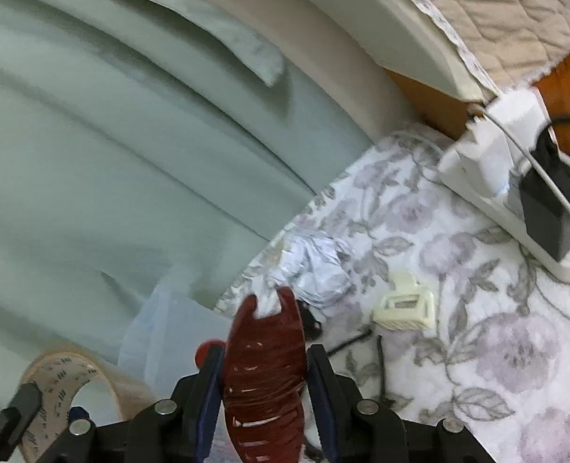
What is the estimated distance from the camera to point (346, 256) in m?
0.36

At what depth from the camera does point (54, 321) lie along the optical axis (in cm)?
43.0

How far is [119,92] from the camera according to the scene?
29.3 centimetres

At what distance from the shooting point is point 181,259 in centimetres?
48.7

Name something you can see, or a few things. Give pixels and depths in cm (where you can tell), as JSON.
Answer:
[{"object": "crumpled paper", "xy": [314, 264], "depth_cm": 32.6}, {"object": "white power strip", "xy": [513, 197]}, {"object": "cream hair clip", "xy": [404, 306], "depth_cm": 23.3}, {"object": "tape roll", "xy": [73, 388], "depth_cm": 13.7}]

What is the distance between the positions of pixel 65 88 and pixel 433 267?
0.47 meters

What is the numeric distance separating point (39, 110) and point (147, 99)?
20.3 cm

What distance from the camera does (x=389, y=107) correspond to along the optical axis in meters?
0.40

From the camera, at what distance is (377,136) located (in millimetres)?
439

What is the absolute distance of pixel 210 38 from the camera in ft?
0.97

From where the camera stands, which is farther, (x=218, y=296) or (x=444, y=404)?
(x=218, y=296)

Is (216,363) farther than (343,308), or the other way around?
(343,308)

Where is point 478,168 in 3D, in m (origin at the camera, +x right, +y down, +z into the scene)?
(0.154, -0.055, 0.193)

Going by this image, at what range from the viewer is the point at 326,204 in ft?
1.51

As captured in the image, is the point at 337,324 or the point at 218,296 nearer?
the point at 337,324

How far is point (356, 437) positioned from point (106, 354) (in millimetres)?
658

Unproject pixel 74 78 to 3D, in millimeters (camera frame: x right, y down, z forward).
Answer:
(-255, -208, 261)

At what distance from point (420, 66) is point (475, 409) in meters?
0.30
